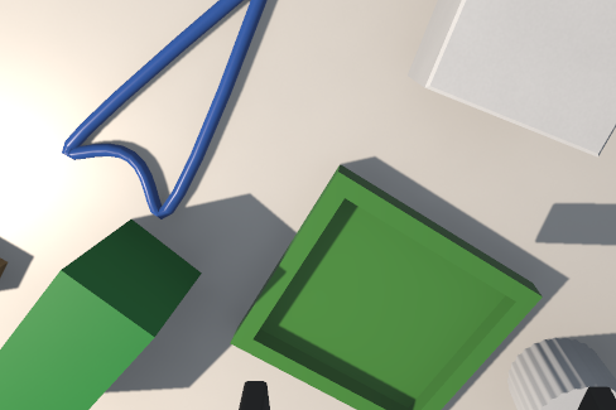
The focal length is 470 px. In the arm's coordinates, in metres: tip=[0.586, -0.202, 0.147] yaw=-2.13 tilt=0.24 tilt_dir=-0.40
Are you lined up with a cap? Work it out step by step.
Cap: at (557, 395)
Where the gripper would land: (402, 268)
Error right in the image ≈ 0.058 m
Error up in the image ≈ -0.038 m
Image right, in the arm's axes = (cos(yaw), sin(yaw)) = (cos(-2.13), sin(-2.13)) = (-0.531, -0.848)
Image up, in the arm's axes = (-sin(yaw), cos(yaw)) = (0.848, -0.531)
Move = error right × image right + error up × image up = 0.058 × (-0.531, -0.848) + (-0.038) × (0.848, -0.531) = (-0.063, -0.029) m
Target = tip + move = (0.586, -0.202) + (-0.063, -0.029) = (0.523, -0.231) m
Distance to move = √((-0.063)² + (-0.029)²) = 0.069 m
Lined up (within 0.02 m)? 0.069 ≥ 0.02, so no
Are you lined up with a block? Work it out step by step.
Block: at (561, 22)
Where the gripper would land: (402, 268)
Error right in the image ≈ 0.027 m
Error up in the image ≈ 0.090 m
Image right, in the arm's axes = (cos(yaw), sin(yaw)) = (cos(-2.13), sin(-2.13)) = (-0.531, -0.848)
Image up, in the arm's axes = (-sin(yaw), cos(yaw)) = (0.848, -0.531)
Move = error right × image right + error up × image up = 0.027 × (-0.531, -0.848) + 0.090 × (0.848, -0.531) = (0.062, -0.071) m
Target = tip + move = (0.586, -0.202) + (0.062, -0.071) = (0.648, -0.273) m
Distance to move = √(0.062² + (-0.071)²) = 0.094 m
Lined up (within 0.02 m)? 0.094 ≥ 0.02, so no
